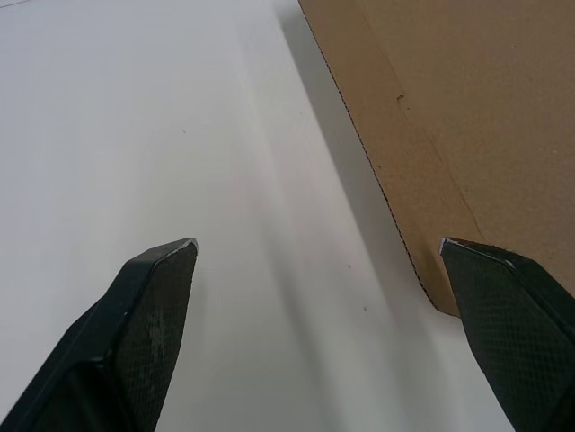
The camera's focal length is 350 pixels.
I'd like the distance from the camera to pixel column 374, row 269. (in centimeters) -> approximately 13.9 centimeters
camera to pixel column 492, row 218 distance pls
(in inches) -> approximately 5.0 inches
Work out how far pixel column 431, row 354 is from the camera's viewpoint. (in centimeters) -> approximately 12.5 centimeters
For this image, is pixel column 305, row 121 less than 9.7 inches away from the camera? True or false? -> true
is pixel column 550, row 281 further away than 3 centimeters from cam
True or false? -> true
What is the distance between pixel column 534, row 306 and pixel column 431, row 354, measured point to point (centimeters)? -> approximately 6.9 centimeters
